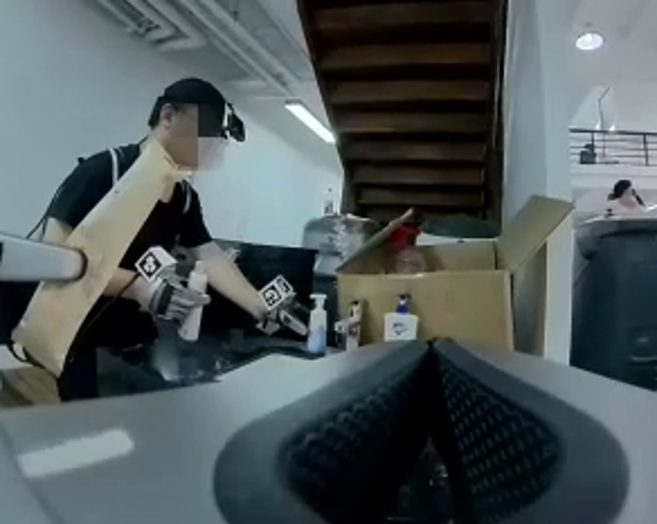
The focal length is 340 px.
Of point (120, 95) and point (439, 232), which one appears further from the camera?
point (120, 95)

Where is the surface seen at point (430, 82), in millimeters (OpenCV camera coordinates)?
(648, -1208, 2004)

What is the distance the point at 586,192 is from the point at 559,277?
4822 millimetres

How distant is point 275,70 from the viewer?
8.989ft

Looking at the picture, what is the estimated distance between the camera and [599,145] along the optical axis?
172.70 inches

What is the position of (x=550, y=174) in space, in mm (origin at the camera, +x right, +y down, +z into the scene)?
(777, -290, 1004)

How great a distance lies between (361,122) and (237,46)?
1158 mm

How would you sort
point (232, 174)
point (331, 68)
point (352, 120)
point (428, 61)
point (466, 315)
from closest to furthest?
1. point (466, 315)
2. point (428, 61)
3. point (331, 68)
4. point (352, 120)
5. point (232, 174)

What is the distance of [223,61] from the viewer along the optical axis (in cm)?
295.4

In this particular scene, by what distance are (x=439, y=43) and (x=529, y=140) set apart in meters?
0.982

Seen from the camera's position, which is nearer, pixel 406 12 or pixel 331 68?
pixel 406 12

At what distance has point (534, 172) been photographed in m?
1.228

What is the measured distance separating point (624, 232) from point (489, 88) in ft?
4.540

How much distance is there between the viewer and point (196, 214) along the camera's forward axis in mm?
1161

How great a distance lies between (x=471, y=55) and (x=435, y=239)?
3.886 feet

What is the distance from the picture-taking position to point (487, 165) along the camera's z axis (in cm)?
238.4

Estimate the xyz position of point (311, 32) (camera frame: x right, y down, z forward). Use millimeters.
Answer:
(-186, -1446, 1922)

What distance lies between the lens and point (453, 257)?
1.423 m

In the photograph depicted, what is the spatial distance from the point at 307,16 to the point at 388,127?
38.12 inches

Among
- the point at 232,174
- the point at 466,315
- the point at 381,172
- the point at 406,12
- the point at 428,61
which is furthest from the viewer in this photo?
the point at 232,174

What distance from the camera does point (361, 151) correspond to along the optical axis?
2695 mm

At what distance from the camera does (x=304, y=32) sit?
1.898 m

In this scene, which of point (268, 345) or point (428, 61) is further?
point (428, 61)
